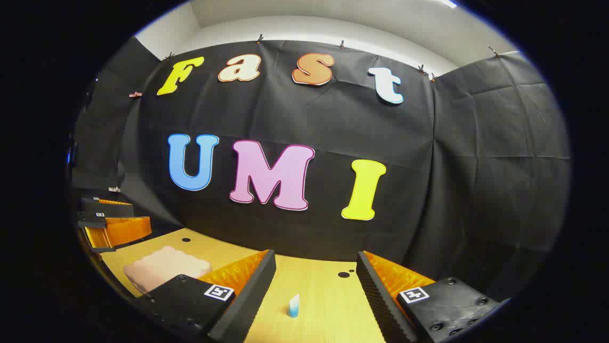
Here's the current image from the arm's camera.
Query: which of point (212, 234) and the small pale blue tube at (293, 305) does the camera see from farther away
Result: Point (212, 234).
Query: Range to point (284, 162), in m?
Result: 0.714 m.
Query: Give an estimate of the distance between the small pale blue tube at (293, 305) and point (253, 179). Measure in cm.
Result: 57.9 cm.
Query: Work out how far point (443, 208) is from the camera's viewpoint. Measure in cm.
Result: 60.9 cm.
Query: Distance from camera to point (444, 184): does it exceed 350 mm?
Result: Yes.
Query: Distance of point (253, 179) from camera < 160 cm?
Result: Yes.
